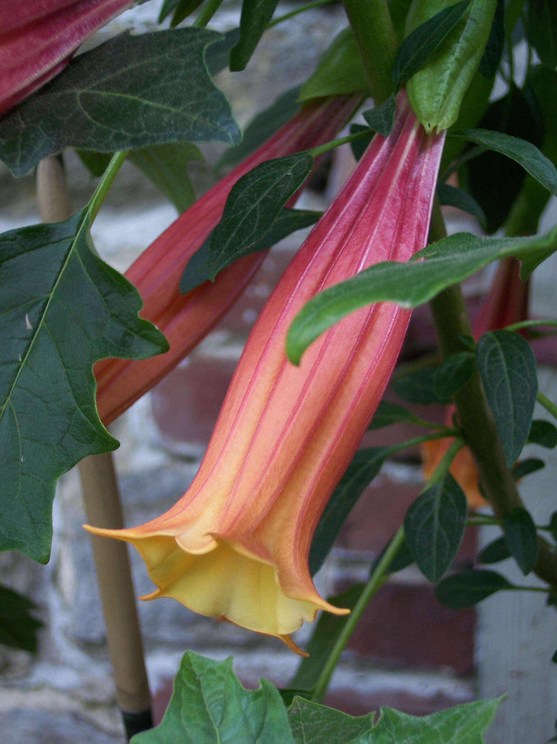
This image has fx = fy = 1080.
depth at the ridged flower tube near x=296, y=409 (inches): 12.7
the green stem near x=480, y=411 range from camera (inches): 16.9
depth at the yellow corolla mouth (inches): 13.2
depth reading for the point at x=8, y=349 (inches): 13.2
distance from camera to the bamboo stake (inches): 16.7
